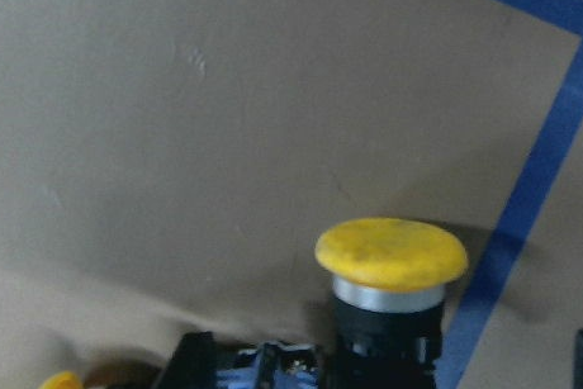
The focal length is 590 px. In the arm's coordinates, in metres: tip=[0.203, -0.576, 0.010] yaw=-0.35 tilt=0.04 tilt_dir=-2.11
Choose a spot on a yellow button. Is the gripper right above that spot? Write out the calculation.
Yellow button: pixel (389, 254)
Spot straight below the gripper: (397, 339)
Error right in the picture ≈ -0.004 m
Error up in the picture ≈ 0.031 m
Picture right, in the arm's axes = (cos(yaw), sin(yaw)) = (cos(-0.35), sin(-0.35)) = (0.939, -0.343)
Picture up, in the arm's axes = (-sin(yaw), cos(yaw)) = (0.343, 0.939)
Move = error right × picture right + error up × picture up = -0.004 × (0.939, -0.343) + 0.031 × (0.343, 0.939) = (0.007, 0.030) m
Target = tip + move = (0.203, -0.576) + (0.007, 0.030) = (0.210, -0.546) m
Length of the move = √(0.007² + 0.030²) = 0.031 m
Lined up (within 0.02 m)? 0.031 ≥ 0.02, so no
